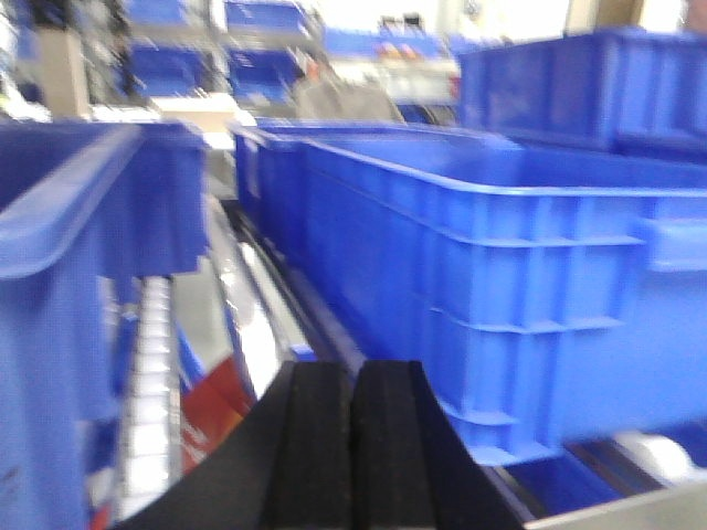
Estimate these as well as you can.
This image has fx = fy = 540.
Work out how far the surface at (602, 41) is from the camera's viewpoint. (Unit: centimeters) Digits only.

77.4

How far is the blue crate wall at (496, 298) from where the picture was taken? (Unit: centimeters) Digits only.

30.6

i need the depth for the surface at (631, 233)
(Unit: centimeters) Digits only.

31.5

camera to the surface at (382, 463) distance pls
(Unit: centimeters) Digits only.

8.0

Does the surface at (88, 507) sit beyond the 50 centimetres mark from the camera? (yes/no)

No.

How far does the camera sit from the surface at (661, 435)? (Unit: centimeters) Digits only.

38.9

Which object lies further away from the lens, the surface at (447, 194) or the surface at (52, 455)?

surface at (447, 194)

